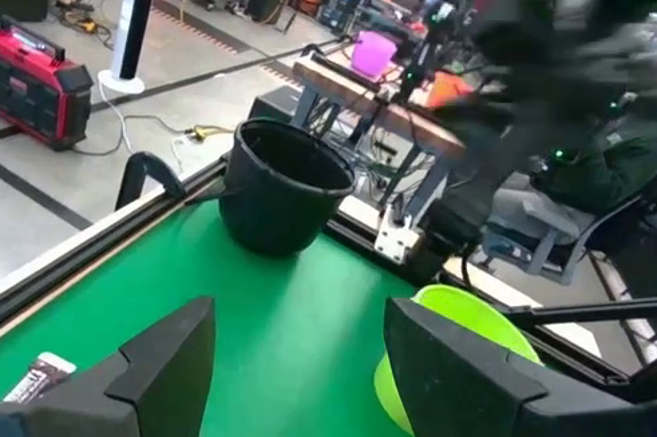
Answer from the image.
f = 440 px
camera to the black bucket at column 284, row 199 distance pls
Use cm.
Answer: about 53.1 centimetres
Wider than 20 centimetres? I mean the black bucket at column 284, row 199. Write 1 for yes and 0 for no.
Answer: 0
